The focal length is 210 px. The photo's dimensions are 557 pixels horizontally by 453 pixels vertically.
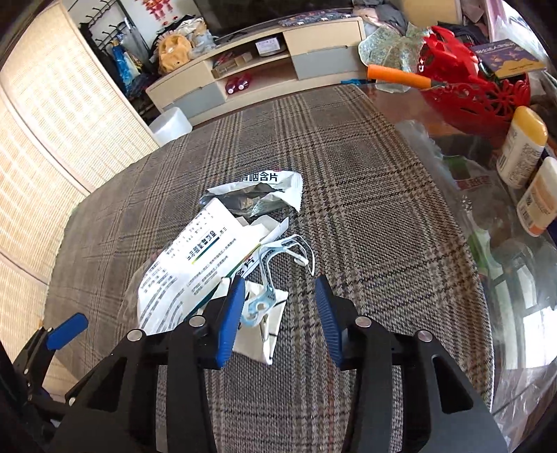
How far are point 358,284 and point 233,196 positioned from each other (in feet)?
0.463

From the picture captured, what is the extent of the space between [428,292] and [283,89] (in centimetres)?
139.6

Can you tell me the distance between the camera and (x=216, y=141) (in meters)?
0.341

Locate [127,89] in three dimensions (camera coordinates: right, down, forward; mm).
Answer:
(-1268, -1182, 1179)

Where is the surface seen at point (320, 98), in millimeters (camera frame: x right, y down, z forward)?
(74, -228, 320)

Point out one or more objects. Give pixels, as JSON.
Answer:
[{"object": "pale blue plastic strip", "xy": [268, 279]}]

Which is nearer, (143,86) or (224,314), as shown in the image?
(224,314)

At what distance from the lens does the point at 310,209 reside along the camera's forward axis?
21.0 cm

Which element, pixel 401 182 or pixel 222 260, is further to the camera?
pixel 401 182

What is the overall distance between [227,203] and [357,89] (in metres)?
0.303

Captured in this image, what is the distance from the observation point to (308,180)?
23.0 centimetres

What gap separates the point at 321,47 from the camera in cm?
90.0

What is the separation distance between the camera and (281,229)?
0.187m

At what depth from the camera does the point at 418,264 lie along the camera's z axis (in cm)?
14.8

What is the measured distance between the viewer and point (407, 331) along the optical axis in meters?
0.126

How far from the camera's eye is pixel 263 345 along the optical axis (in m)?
0.145

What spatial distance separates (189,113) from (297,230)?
148.3 cm

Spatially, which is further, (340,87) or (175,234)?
(340,87)
